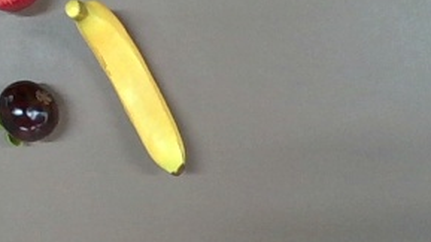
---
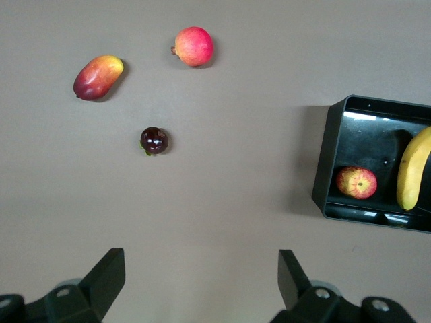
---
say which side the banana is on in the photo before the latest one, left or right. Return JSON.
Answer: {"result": "left"}
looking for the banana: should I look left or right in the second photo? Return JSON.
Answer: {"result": "right"}
